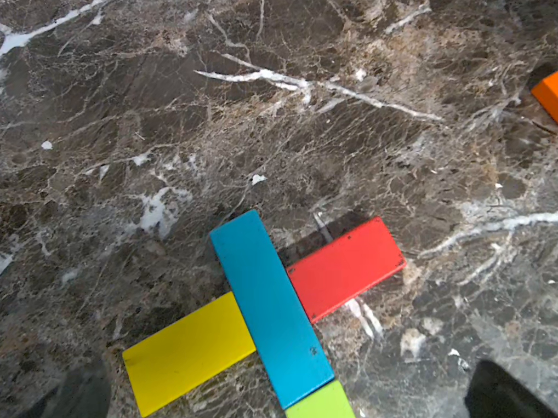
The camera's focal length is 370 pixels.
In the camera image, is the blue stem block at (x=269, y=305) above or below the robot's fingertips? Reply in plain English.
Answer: In the camera image, the blue stem block at (x=269, y=305) is above the robot's fingertips.
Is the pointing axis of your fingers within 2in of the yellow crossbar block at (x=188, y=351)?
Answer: no
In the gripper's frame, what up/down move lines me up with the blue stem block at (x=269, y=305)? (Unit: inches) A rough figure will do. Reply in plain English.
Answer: Go 2in down.
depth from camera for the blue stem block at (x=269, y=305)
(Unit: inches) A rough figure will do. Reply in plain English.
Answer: 7in, roughly.
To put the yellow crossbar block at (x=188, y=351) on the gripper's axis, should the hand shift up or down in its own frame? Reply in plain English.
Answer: It's down in the gripper's frame.
